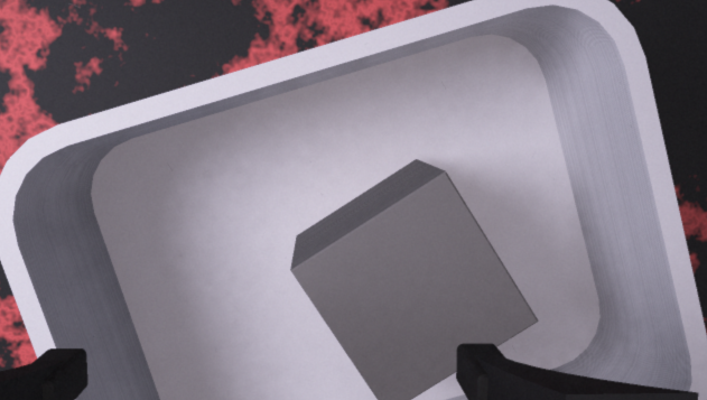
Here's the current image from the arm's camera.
The distance between the lens and the point at [401, 373] is 20.1 cm.
The direct distance between the cube near [408, 282] and the bin near [250, 178] works out to 8.7 cm.
In the real scene, the point at [401, 373] and the point at [34, 57] are separated by 18.9 cm, point to point.
From the point at [213, 345] to the point at [492, 6] it is 17.5 cm.
Of the bin near [250, 178] and the cube near [408, 282], the one sitting further away is the bin.
